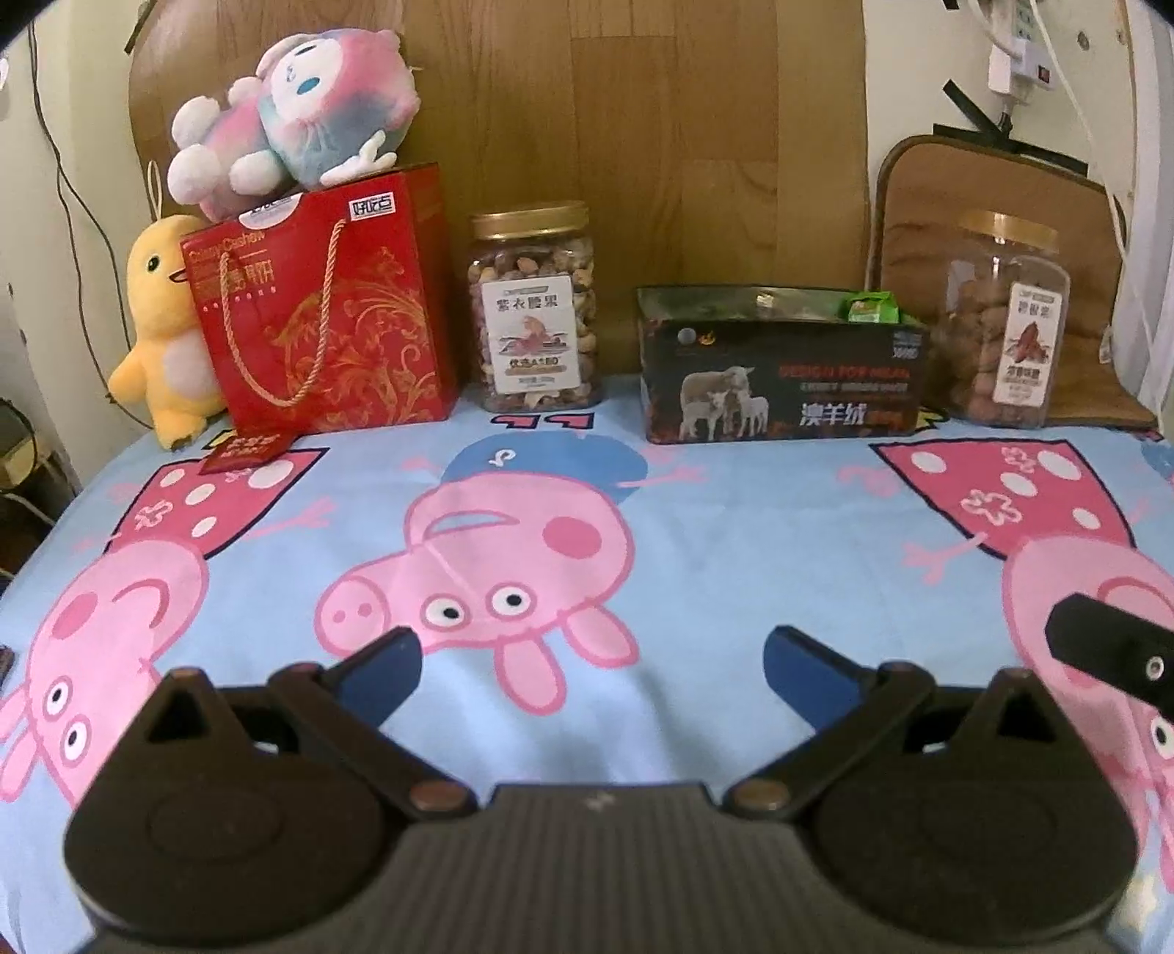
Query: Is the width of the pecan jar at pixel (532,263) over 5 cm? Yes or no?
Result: yes
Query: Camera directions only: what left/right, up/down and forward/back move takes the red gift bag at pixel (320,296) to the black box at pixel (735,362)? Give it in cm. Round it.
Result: right: 29 cm, down: 6 cm and back: 2 cm
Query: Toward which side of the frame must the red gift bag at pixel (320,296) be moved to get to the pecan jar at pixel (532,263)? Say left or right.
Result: right
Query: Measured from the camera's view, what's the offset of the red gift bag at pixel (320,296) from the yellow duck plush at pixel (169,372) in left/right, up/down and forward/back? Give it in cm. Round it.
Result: right: 19 cm, up: 3 cm and back: 3 cm
